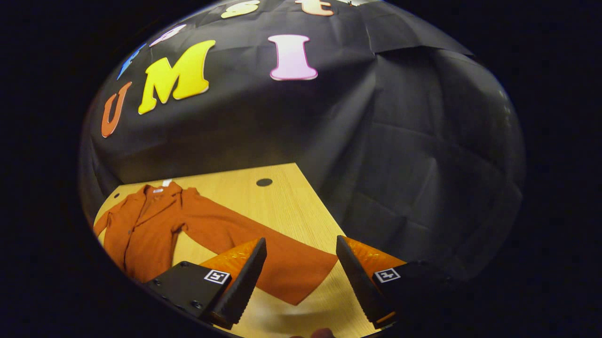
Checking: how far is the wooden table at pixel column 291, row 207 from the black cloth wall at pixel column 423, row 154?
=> 48.4 centimeters
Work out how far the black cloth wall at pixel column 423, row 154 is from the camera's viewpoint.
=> 39.8 centimeters
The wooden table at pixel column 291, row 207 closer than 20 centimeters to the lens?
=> no
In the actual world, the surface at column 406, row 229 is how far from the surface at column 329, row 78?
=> 75.3 centimeters
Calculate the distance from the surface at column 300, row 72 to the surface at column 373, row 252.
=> 60.4 centimeters
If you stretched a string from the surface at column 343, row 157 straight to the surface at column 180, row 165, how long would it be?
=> 72.6 centimeters
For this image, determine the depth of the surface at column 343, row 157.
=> 65.4 centimeters
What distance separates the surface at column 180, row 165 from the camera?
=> 48.8 centimeters
